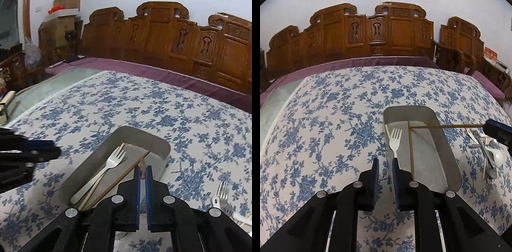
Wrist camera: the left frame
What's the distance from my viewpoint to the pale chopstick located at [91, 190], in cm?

Somewhere near 25.4 centimeters.

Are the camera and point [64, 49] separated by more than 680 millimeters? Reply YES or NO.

YES

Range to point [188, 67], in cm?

About 110.2 centimeters from the camera.

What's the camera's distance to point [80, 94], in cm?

57.4 centimeters or so.

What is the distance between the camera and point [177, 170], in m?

0.288 meters, roughly.

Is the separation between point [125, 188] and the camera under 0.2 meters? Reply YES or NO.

YES

